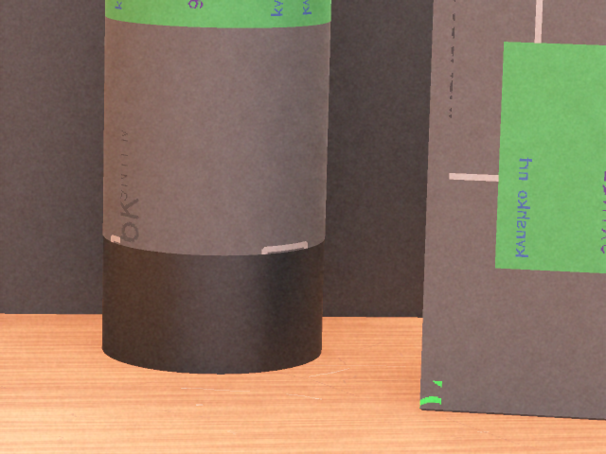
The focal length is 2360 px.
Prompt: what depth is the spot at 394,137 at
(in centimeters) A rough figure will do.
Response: 87 cm

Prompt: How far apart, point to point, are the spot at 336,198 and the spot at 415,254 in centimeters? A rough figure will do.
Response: 4 cm

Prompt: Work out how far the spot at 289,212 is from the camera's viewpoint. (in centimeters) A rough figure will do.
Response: 78 cm

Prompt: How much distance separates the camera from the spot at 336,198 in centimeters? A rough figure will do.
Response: 87 cm

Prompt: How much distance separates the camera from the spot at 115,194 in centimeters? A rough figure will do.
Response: 79 cm

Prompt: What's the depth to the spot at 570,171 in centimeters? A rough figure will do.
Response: 72 cm

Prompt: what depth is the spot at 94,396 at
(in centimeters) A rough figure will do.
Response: 75 cm

